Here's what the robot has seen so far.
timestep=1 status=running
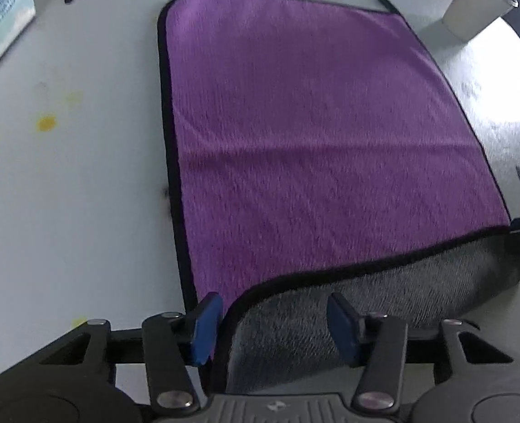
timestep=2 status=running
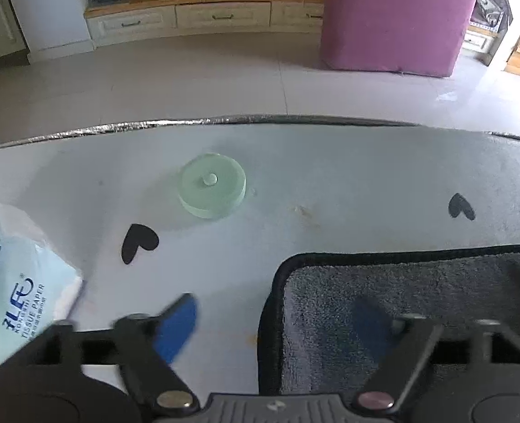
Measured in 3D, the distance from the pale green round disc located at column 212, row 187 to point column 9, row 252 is 14.7 centimeters.
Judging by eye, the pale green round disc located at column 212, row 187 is 24.3 centimeters from the camera.
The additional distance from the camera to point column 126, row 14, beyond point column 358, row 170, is 118.6 centimeters.
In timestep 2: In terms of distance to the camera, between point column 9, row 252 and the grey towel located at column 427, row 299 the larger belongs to the grey towel located at column 427, row 299.
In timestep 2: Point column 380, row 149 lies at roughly 28.0 centimeters from the camera.
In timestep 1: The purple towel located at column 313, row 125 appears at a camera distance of 23.8 centimeters.
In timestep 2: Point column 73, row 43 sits 154.0 centimeters from the camera.
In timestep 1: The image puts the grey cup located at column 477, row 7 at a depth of 32.6 centimeters.
